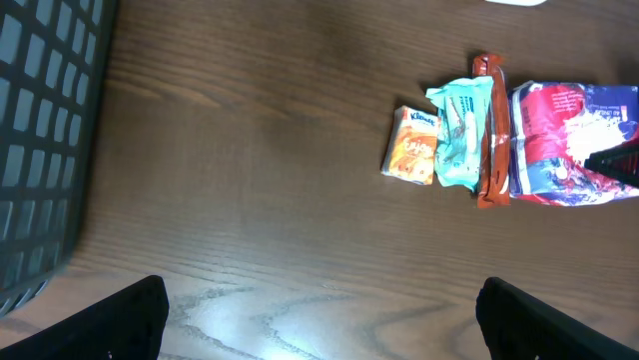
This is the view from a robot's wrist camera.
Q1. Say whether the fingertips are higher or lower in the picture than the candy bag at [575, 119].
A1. lower

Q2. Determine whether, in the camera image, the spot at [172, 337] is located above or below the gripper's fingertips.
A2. below

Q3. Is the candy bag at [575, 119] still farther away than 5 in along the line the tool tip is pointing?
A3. yes

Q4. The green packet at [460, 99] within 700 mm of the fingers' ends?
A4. yes

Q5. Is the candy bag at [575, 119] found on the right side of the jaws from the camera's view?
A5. yes

